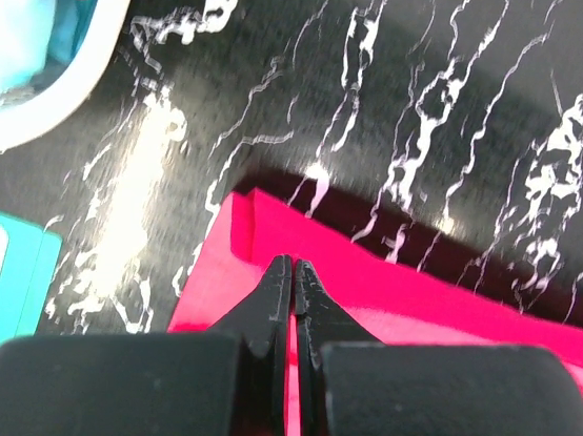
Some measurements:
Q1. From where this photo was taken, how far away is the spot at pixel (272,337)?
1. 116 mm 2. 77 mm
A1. 2

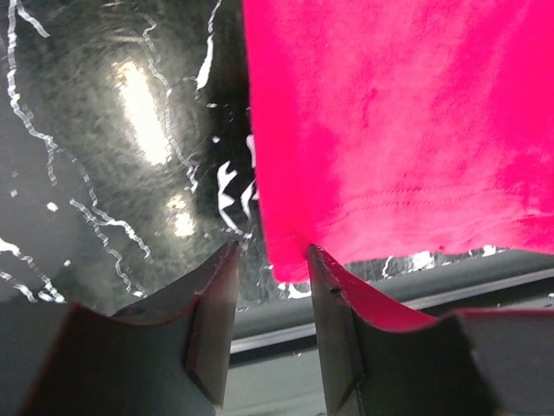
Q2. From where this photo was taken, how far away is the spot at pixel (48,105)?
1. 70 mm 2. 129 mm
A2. 2

